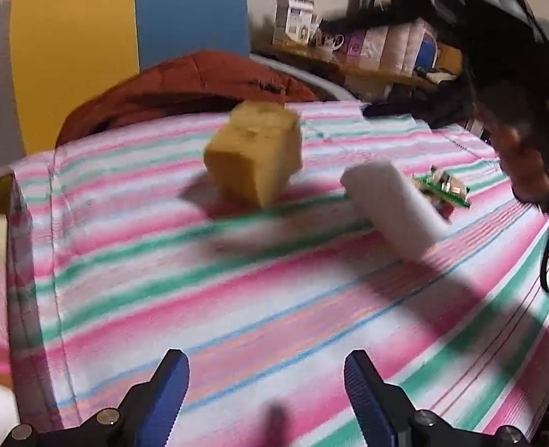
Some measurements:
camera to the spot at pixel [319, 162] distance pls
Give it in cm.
37.2 centimeters.
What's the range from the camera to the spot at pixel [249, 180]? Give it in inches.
10.1 inches.
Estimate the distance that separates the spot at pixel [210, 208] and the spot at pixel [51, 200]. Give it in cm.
17.1 centimeters.
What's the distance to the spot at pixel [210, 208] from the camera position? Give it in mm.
269 millimeters.
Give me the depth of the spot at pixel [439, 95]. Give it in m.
0.213 meters.
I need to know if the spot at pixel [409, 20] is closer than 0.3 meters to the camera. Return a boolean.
True
